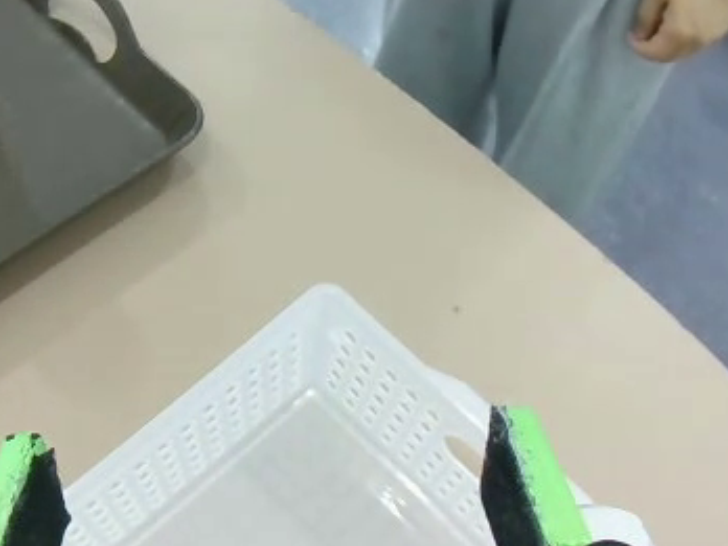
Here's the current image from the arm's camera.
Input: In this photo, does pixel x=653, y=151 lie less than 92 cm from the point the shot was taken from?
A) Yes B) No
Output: B
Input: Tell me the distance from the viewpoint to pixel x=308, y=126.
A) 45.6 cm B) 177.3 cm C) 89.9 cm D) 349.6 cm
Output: A
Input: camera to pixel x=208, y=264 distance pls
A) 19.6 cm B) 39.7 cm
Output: B
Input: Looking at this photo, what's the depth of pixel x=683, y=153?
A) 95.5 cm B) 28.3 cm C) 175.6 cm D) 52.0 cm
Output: C
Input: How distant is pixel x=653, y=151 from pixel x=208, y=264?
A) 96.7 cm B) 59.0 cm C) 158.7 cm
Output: C
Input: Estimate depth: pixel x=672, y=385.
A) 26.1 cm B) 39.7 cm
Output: B
